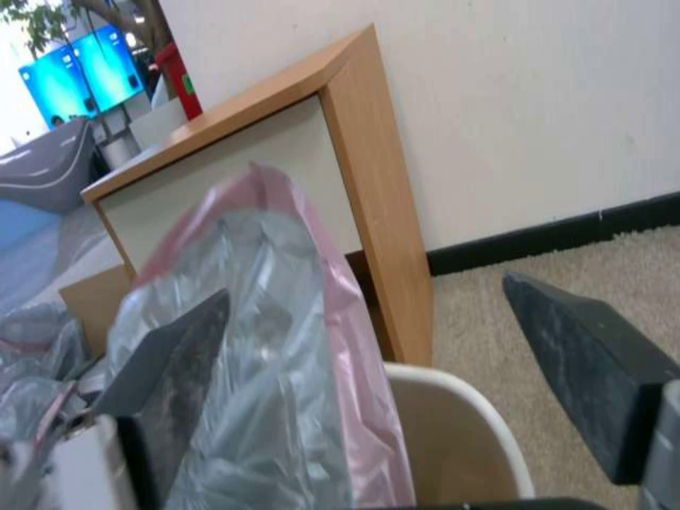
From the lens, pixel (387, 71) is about 66.5cm away.
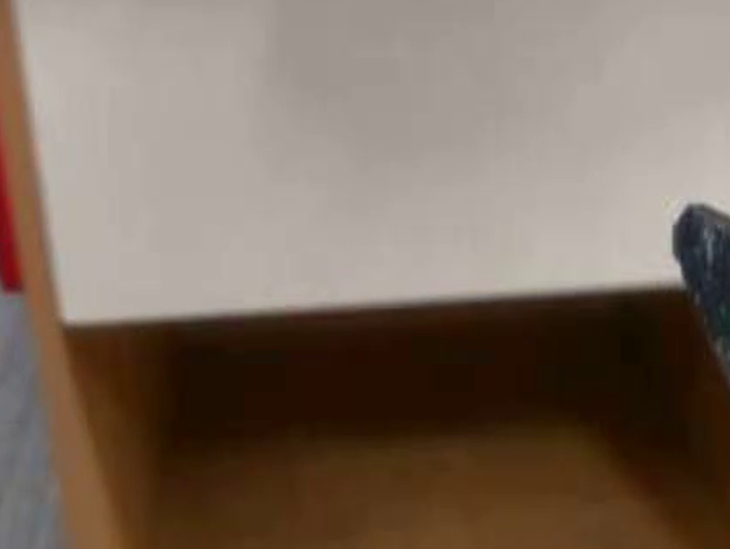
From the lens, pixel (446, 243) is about 33.8cm away.
